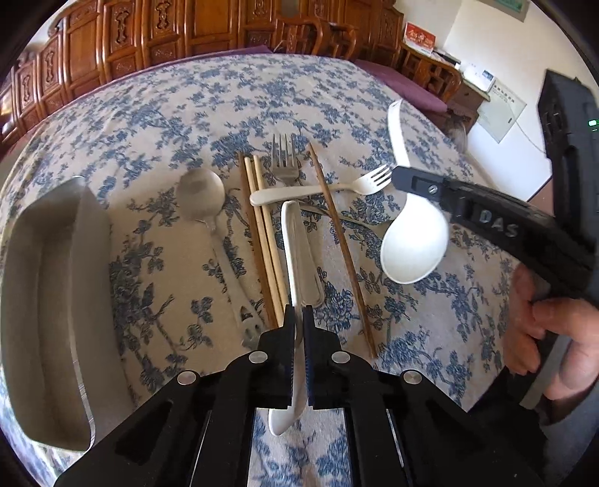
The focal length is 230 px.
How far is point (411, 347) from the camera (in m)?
0.157
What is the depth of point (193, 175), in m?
0.192
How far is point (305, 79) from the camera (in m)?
0.364
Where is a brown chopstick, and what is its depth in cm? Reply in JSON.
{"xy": [356, 290], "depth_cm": 17.1}
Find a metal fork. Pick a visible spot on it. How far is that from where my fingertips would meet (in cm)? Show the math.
Where the fingertips would meet: pixel (298, 315), depth: about 13.1 cm
Metal fork: pixel (285, 169), depth: about 21.9 cm
Forward = object depth - fingertip depth = 21.9 - 13.1 = 8.8 cm
Right of the fingertips: about -1.3 cm
Down from the fingertips: about -11.9 cm
Distance = sqrt(forward^2 + right^2 + down^2) = sqrt(8.8^2 + (-1.3)^2 + (-11.9)^2) = 14.9 cm
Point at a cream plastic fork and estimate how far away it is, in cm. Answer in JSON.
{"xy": [371, 183], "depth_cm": 22.5}
